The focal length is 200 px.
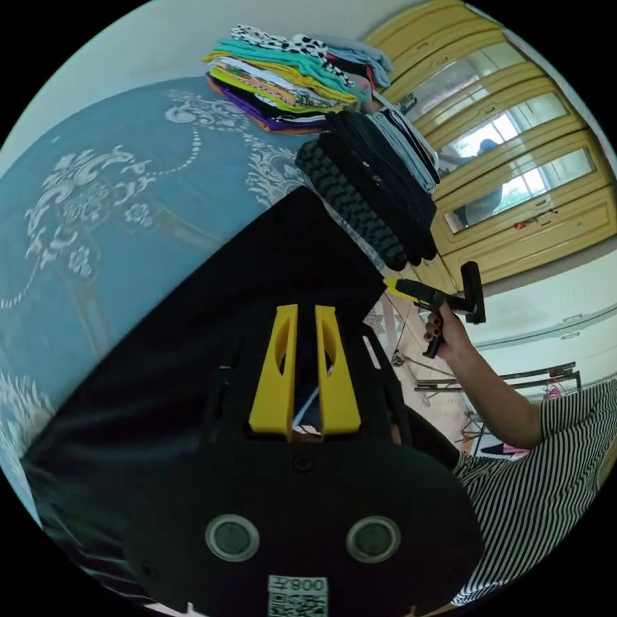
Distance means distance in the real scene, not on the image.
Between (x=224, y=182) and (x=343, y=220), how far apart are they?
35.6 centimetres

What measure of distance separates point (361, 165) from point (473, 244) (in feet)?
5.77

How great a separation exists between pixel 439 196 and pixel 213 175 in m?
1.76

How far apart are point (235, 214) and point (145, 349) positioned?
1.073ft

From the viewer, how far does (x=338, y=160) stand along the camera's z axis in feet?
1.50

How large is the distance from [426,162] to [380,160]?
1.810 ft

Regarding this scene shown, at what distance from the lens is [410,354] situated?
6.039 feet

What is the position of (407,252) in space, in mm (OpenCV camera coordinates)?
(318, -181, 573)

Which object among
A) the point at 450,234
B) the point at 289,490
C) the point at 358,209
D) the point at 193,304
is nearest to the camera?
the point at 289,490

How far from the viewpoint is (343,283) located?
491 mm

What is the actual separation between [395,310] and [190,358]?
1861 millimetres

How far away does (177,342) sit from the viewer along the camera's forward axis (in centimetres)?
27.4

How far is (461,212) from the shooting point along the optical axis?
4.359ft

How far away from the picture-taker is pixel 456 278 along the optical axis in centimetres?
174.3

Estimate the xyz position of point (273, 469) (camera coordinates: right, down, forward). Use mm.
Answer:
(-10, 46, 44)

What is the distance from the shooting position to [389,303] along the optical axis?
1791 millimetres

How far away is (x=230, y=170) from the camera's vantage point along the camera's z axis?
413mm

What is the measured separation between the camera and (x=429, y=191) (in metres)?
0.76

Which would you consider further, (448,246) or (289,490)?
(448,246)

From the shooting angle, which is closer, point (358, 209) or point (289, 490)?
point (289, 490)

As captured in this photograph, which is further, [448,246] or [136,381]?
[448,246]

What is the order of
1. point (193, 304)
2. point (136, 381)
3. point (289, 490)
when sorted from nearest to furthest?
point (289, 490), point (136, 381), point (193, 304)

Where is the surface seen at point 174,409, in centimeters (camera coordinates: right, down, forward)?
(-20.9, 15.6, 23.8)
